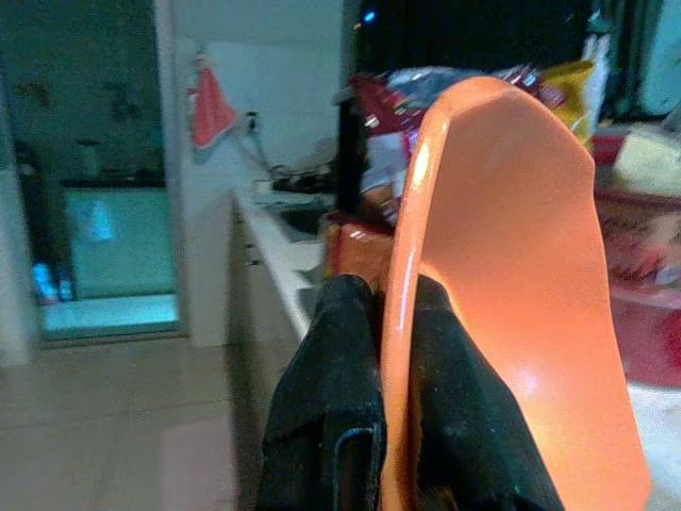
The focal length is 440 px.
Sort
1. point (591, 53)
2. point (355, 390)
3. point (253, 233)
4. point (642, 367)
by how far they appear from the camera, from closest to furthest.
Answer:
point (355, 390) → point (642, 367) → point (591, 53) → point (253, 233)

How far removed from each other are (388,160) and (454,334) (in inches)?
14.04

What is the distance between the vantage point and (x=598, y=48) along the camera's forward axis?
0.67 metres

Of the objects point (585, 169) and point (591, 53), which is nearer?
point (585, 169)

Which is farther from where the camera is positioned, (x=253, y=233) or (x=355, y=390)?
(x=253, y=233)

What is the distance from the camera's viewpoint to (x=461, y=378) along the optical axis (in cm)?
6.4

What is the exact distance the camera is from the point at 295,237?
2.941 feet

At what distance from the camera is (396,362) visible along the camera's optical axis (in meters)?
0.07

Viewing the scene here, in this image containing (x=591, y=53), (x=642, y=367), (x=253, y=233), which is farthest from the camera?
(x=253, y=233)

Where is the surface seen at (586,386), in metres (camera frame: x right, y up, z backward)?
(0.110, -0.060, -0.196)

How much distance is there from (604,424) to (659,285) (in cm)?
26.6

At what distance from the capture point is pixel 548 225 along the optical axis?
184 mm

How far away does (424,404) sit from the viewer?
0.202 ft

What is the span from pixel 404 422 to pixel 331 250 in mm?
363

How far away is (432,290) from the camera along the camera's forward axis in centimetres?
8.6

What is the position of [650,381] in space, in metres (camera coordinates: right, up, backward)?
(0.269, -0.111, -0.380)

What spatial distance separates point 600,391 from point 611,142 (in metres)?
0.43

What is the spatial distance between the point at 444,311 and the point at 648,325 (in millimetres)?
377

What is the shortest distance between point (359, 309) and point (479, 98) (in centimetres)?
5.7

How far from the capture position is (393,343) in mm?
66

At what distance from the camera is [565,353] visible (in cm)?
19.9

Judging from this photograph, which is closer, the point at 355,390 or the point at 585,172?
the point at 355,390

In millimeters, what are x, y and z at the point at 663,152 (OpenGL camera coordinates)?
(362, 116, -492)
